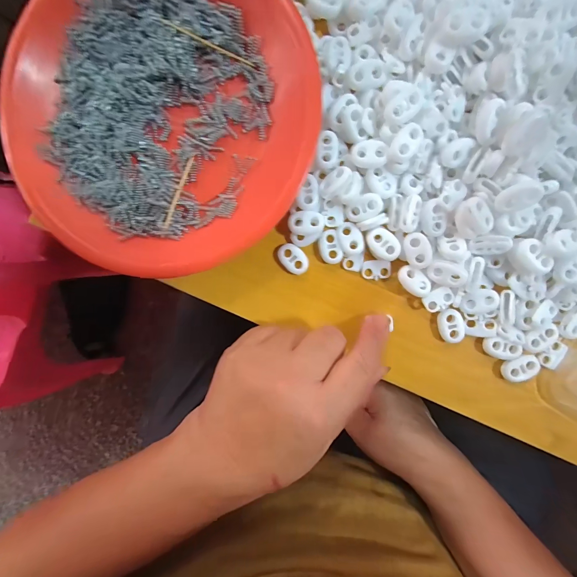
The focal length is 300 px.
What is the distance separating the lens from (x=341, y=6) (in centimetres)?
18.0

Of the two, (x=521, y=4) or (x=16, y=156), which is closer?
(x=521, y=4)

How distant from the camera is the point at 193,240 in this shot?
200 mm

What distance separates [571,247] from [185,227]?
0.750 ft

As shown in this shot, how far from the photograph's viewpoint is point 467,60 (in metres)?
0.166

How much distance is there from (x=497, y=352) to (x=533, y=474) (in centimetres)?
16.8

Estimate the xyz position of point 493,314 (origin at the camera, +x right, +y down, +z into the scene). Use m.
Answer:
(0.127, 0.016, 0.187)

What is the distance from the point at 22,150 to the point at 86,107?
49 millimetres

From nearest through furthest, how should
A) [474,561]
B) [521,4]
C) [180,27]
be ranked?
1. [521,4]
2. [180,27]
3. [474,561]

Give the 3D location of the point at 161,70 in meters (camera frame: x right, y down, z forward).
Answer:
(-0.080, -0.137, 0.190)

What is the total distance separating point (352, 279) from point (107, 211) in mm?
171

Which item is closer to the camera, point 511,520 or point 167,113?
point 167,113

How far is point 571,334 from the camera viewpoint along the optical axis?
18.3 cm

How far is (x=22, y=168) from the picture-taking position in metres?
0.192

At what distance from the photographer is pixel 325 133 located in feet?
0.608

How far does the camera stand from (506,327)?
18.7cm

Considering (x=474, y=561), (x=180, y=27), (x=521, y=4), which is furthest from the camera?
(x=474, y=561)

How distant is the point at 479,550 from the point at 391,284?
198 millimetres

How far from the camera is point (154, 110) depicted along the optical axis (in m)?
0.199

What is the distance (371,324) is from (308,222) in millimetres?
75

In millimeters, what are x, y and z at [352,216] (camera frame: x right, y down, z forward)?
(40, -45, 189)

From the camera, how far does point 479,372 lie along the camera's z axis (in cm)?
19.8
